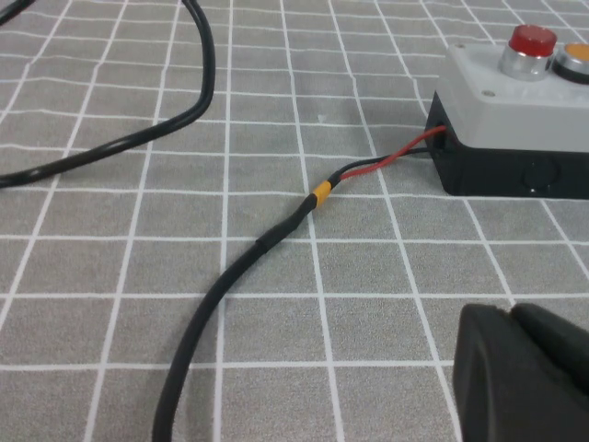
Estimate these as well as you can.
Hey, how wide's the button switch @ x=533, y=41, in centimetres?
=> I'd put it at 2.5 cm.
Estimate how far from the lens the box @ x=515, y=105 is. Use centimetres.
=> The box @ x=515, y=105 sits about 29.9 cm away.
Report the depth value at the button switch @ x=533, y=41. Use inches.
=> Somewhere near 12.0 in.
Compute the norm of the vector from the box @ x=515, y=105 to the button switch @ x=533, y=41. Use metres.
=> About 0.038 m, straight-line.
